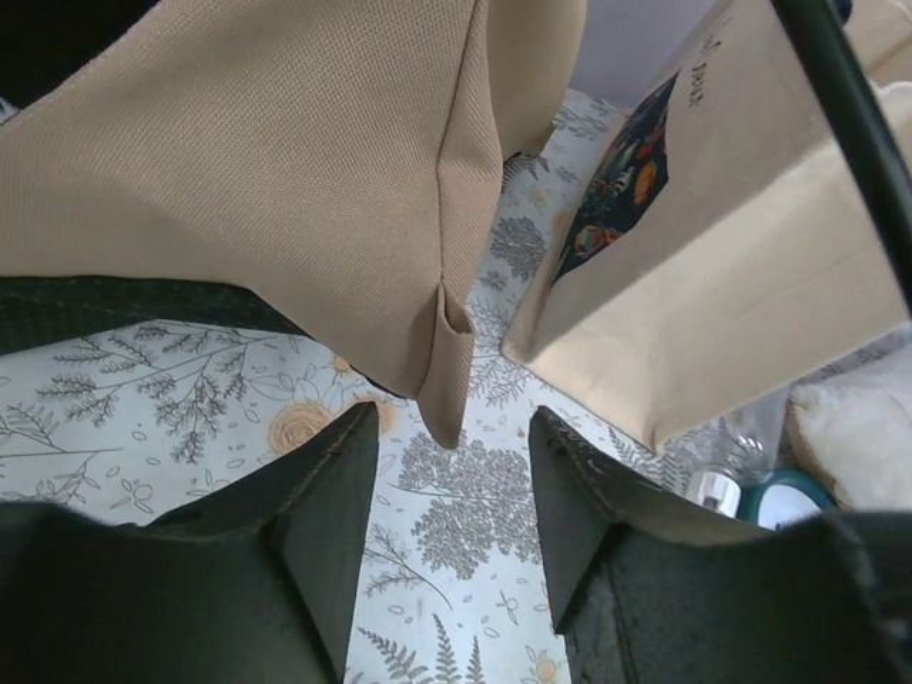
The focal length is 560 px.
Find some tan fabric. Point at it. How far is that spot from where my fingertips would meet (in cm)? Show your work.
Where the fingertips would meet: at (450, 419), depth ≈ 14.9 cm
Tan fabric: at (295, 150), depth ≈ 12.8 cm
Ahead = object depth - fingertip depth = 12.8 - 14.9 = -2.1 cm
Right of the fingertips ≈ -3.6 cm
Down from the fingertips ≈ -6.5 cm
Total distance = √(ahead² + right² + down²) = √((-2.1)² + (-3.6)² + (-6.5)²) = 7.7 cm
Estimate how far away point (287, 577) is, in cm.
7.6
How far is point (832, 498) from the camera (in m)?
0.431
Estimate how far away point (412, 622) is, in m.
0.305
